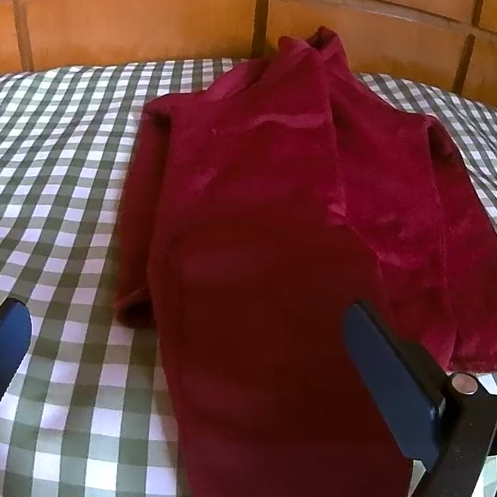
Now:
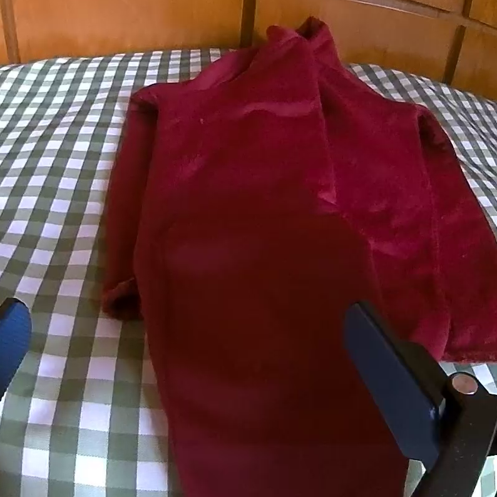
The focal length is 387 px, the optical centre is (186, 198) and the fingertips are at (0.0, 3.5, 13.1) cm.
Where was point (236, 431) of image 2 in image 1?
[245, 436]
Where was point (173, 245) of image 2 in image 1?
[185, 254]
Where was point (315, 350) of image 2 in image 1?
[323, 358]
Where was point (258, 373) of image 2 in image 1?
[267, 380]
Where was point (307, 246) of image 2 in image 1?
[317, 258]
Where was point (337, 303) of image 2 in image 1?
[340, 307]
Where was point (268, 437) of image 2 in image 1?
[276, 441]
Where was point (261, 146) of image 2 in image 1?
[273, 158]
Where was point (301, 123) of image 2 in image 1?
[312, 135]
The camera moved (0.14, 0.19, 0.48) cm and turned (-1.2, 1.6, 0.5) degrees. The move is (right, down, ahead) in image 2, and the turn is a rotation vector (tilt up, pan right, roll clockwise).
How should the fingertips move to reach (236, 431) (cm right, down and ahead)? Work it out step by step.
Match in image 1: (245, 436)
Lens distortion: too large to triangulate
Estimated depth ~ 14.8 cm
Right of the camera ~ 2.3 cm
Down from the camera ~ 10.3 cm
From the fingertips = (right, down, depth) - fingertips = (2.3, 10.3, 14.8) - (0.0, 3.5, 13.1) = (2.3, 6.8, 1.7) cm
Between the fingers? no
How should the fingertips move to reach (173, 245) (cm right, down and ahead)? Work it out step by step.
Match in image 1: (185, 254)
Lens distortion: small
Without the rotation = (185, 254) rotated by (1.2, -1.6, -0.5) degrees = (175, 246)
Disparity in x = 175 - 173 = 2 px, too small to triangulate
Estimated depth ~ 21.5 cm
Right of the camera = (x - centre x) * depth / focal length = (173 - 186) * 21.5 / 387 = -0.7 cm
Down from the camera = (y - centre y) * depth / focal length = (245 - 198) * 21.5 / 387 = 2.6 cm
From the fingertips = (right, down, depth) - fingertips = (-0.7, 2.6, 21.5) - (0.0, 3.5, 13.1) = (-0.7, -0.9, 8.4) cm
Between the fingers? no
